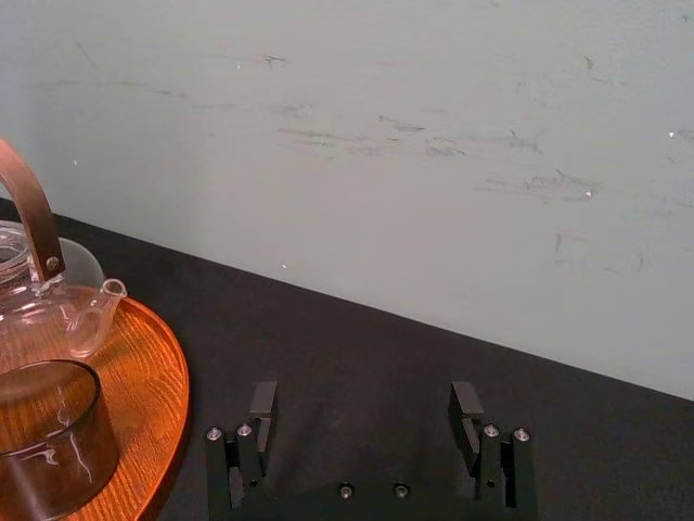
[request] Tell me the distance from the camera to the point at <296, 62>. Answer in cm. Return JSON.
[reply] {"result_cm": 37}
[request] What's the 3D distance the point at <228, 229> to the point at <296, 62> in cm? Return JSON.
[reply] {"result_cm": 20}
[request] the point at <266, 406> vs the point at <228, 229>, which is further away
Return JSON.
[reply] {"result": "point at <228, 229>"}
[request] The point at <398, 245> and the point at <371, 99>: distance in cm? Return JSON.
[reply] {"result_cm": 14}
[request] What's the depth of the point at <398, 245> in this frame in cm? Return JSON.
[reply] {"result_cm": 42}
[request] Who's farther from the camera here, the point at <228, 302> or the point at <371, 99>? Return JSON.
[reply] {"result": "point at <228, 302>"}
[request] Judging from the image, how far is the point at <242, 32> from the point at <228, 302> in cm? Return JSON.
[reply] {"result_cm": 26}
